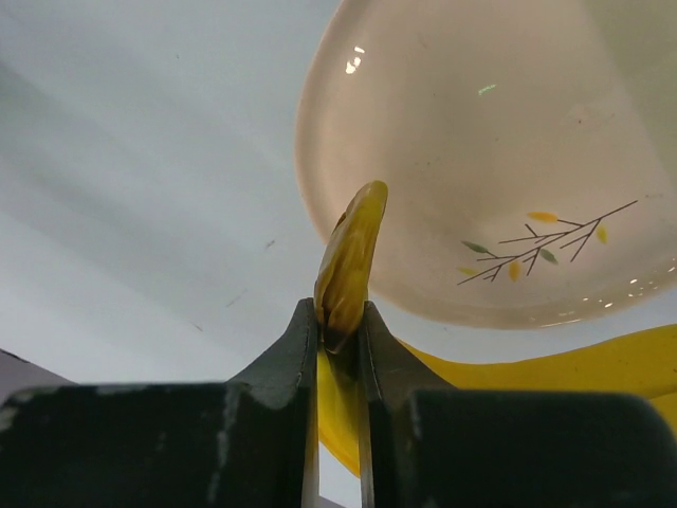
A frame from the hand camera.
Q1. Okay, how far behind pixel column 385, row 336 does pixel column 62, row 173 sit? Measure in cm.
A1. Roughly 13.0 cm.

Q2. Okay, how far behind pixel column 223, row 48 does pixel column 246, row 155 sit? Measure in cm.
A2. Roughly 3.1 cm.

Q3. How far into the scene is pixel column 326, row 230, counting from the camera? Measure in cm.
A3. Roughly 22.1 cm.

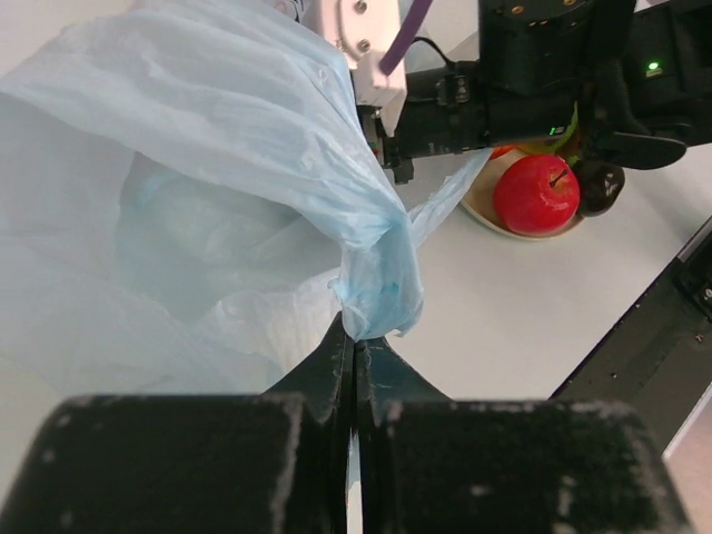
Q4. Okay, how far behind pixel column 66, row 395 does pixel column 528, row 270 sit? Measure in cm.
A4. Roughly 14.0 cm.

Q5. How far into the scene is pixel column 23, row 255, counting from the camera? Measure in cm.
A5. Roughly 32.7 cm.

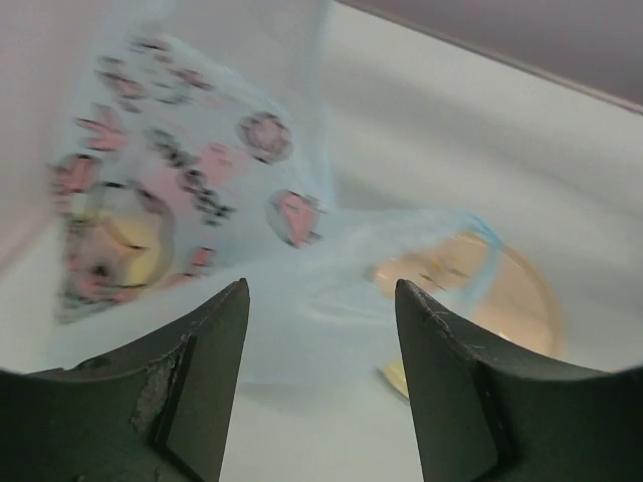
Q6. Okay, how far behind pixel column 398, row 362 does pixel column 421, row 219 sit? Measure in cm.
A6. Roughly 8.3 cm.

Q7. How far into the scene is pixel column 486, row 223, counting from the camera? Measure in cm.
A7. Roughly 49.2 cm.

